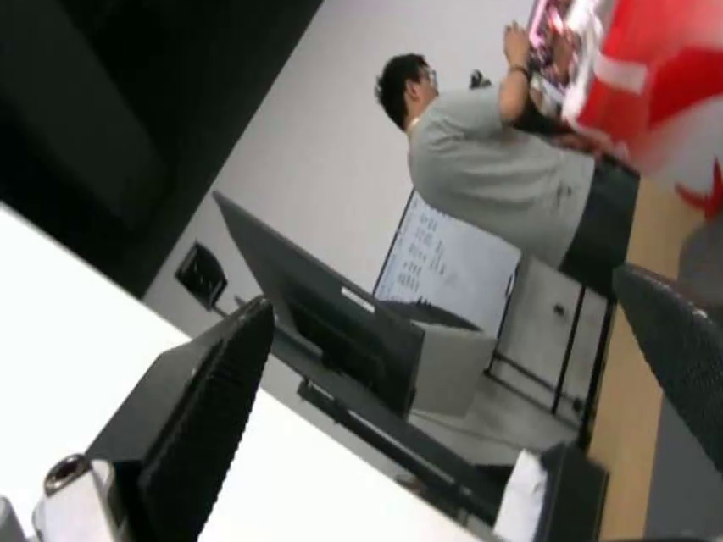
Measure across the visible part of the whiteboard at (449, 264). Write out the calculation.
Real size ≈ 96.7 cm
Edge pixels: (392, 243), (510, 287)
Apparent size = √((510 − 392)² + (287 − 243)²) = 126 px
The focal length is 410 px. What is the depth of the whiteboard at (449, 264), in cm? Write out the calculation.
Distance from the camera = focal length × real size ÷ apparent size = 410 × 96.7 ÷ 126 = 314.7 cm
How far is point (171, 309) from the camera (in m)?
3.117
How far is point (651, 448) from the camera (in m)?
0.655
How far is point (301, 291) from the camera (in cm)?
97.3
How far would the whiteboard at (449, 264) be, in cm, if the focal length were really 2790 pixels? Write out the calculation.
Distance from the camera = focal length × real size ÷ apparent size = 2790 × 96.7 ÷ 126 = 2141.2 cm
